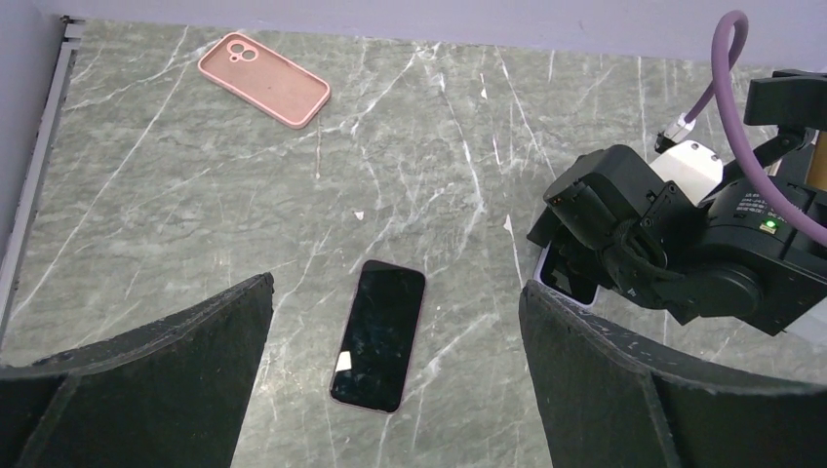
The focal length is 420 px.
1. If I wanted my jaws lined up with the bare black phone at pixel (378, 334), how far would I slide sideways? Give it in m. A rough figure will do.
left by 0.03 m
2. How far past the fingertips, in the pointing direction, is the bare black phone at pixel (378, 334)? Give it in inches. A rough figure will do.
around 4 in
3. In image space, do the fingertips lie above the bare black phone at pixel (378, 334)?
yes
